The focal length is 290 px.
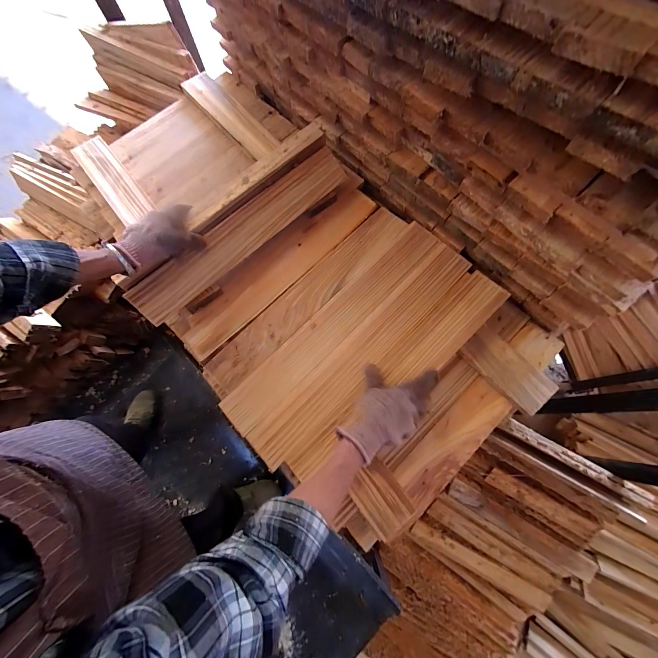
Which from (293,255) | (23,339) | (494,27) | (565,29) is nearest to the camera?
(565,29)

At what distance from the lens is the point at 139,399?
3.457 feet

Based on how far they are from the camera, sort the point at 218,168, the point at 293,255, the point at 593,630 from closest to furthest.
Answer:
the point at 293,255 < the point at 218,168 < the point at 593,630

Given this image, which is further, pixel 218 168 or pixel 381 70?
pixel 218 168

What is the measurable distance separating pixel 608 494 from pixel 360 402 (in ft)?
3.794

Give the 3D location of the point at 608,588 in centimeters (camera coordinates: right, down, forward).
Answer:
(114.9, 106.7, 119.7)

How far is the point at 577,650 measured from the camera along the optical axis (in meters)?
1.257

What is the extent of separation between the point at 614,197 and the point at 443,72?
0.269m

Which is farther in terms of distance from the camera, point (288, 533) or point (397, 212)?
point (397, 212)

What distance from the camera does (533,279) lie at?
1.608 ft

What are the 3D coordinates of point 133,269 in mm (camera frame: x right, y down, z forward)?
(-300, -91, 446)

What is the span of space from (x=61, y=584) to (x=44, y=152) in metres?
1.389

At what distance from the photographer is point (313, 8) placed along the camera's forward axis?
45.3 cm

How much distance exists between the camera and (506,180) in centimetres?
42.1

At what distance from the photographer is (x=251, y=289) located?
57.0 centimetres

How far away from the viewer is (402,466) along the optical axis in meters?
0.498

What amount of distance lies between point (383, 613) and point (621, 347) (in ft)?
4.976

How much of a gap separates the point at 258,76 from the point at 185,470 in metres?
1.196

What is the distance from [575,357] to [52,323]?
233.1 cm

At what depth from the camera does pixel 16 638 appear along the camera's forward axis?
0.160 metres

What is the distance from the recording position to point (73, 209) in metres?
0.971

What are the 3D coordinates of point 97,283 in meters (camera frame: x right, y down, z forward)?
(-0.765, -0.151, 0.965)

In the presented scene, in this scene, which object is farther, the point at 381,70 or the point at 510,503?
the point at 510,503
